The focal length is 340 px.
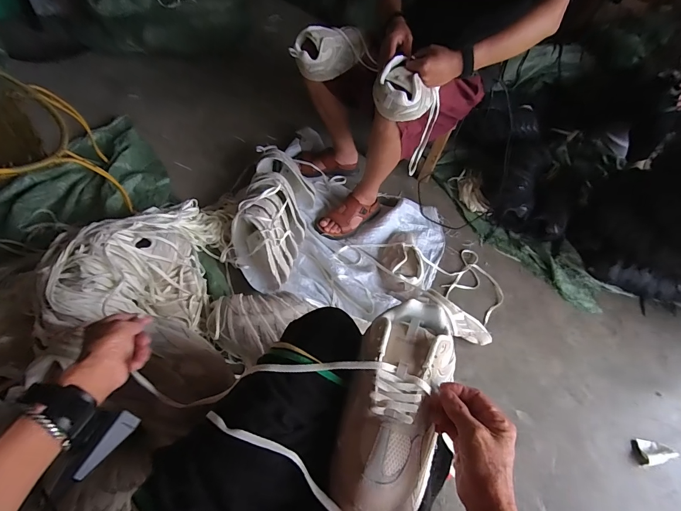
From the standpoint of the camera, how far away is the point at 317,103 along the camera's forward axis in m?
1.198

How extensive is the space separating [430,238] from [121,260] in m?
1.035

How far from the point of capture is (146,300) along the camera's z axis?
0.855 m

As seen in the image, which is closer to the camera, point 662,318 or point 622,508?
point 622,508

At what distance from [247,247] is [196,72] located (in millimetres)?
1325

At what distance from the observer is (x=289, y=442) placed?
1.285 feet

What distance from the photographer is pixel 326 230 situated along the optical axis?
4.143 feet

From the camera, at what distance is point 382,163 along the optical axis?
3.673 feet

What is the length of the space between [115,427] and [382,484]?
11.36 inches

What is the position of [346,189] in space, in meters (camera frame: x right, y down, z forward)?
(0.027, -0.286, 1.495)

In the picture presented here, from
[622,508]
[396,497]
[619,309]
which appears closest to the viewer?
[396,497]

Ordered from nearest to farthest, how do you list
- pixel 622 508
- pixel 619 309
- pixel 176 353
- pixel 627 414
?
pixel 176 353, pixel 622 508, pixel 627 414, pixel 619 309

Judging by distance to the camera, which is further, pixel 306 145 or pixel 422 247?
pixel 306 145

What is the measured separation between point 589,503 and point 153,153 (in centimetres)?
205.3

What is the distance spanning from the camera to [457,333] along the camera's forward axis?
1.073m

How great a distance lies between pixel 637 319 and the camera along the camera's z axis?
4.334 feet

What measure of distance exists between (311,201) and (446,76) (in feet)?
2.107

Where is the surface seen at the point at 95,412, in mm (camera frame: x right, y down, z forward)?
(-260, 166, 366)

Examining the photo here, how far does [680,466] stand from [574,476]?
0.344m

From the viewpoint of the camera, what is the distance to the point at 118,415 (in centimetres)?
37.4

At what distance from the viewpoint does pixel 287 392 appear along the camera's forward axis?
0.413 meters

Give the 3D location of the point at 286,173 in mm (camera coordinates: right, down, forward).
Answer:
(-226, -343, 1435)

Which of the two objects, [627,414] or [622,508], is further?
[627,414]
